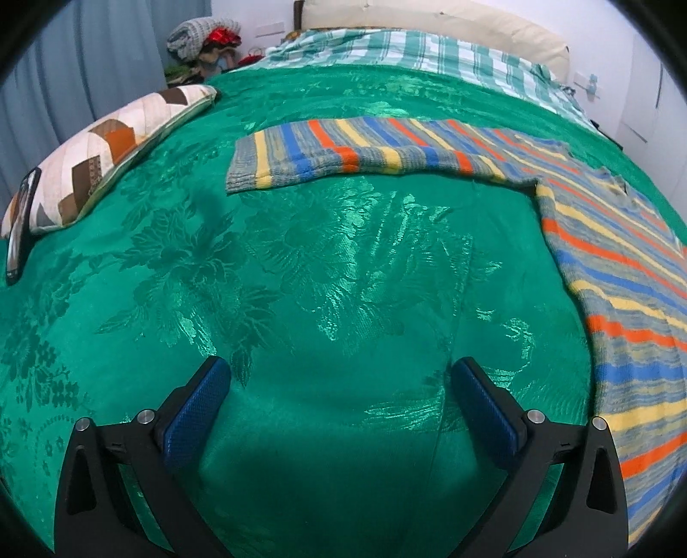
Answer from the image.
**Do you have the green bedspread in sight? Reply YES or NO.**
YES

